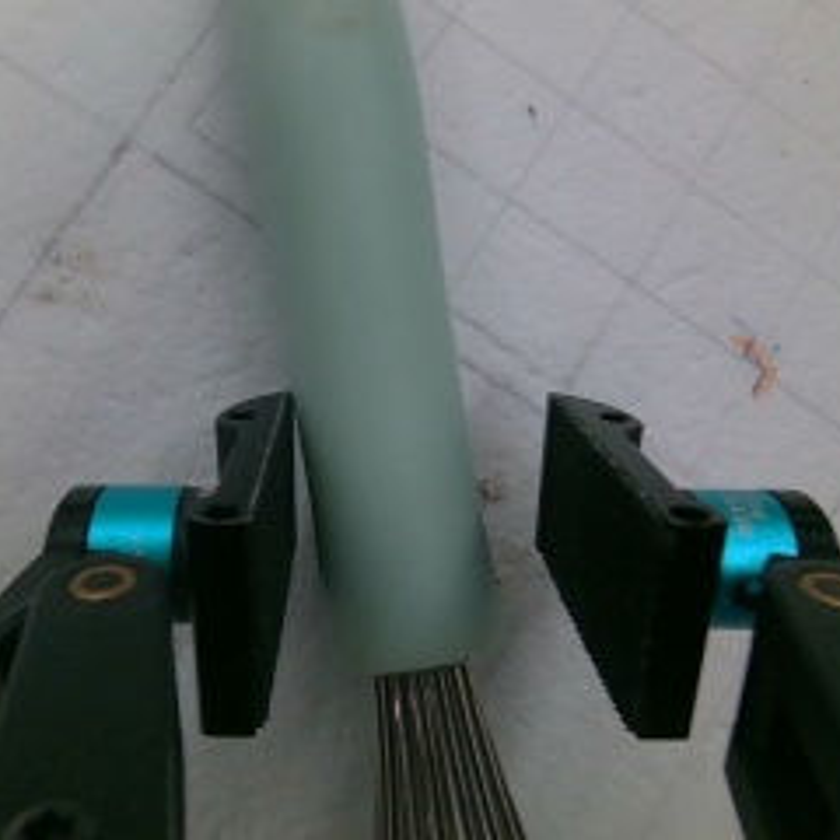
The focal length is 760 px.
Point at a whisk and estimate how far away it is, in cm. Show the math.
Location: (442, 782)
Opposite edges: (381, 754), (493, 752)
Span in the image = sqrt((493 - 381)^2 + (754 - 752)^2) = 112 px
Actual span ≈ 1.4 cm
Distance = focal length * actual span / span in the image = 760 * 1.4 / 112 = 9.5 cm
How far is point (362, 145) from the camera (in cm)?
9.0
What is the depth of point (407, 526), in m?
0.089
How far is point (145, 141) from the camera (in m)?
0.118
